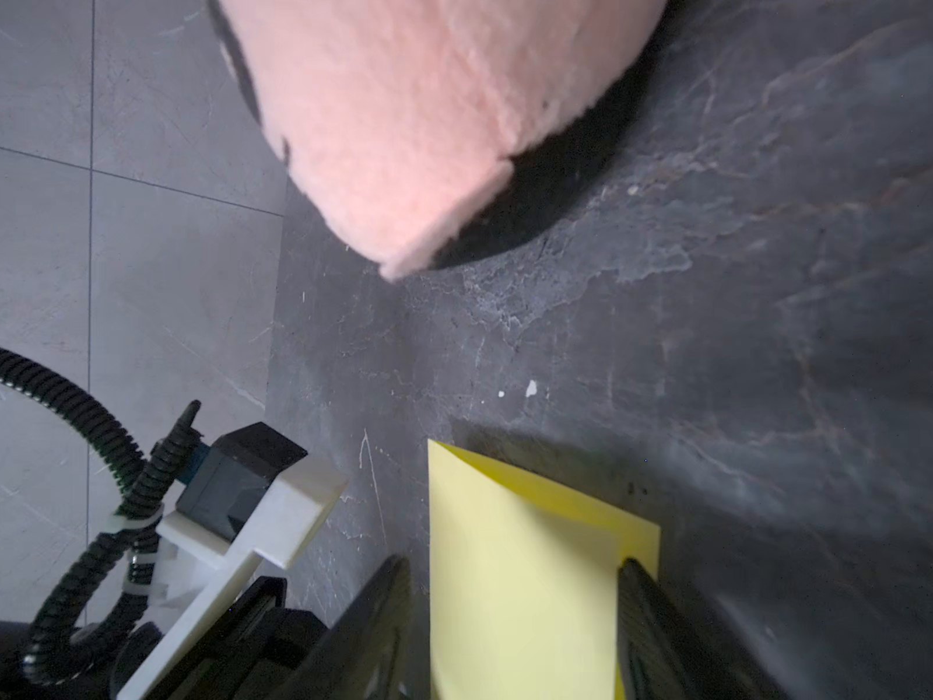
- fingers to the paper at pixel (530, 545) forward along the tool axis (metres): 0.021
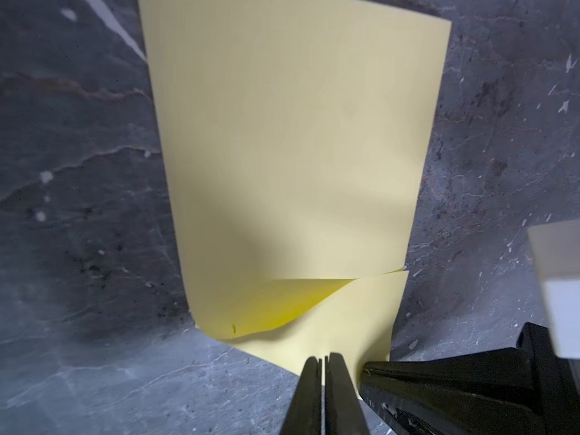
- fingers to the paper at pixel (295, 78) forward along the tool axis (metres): 0.036
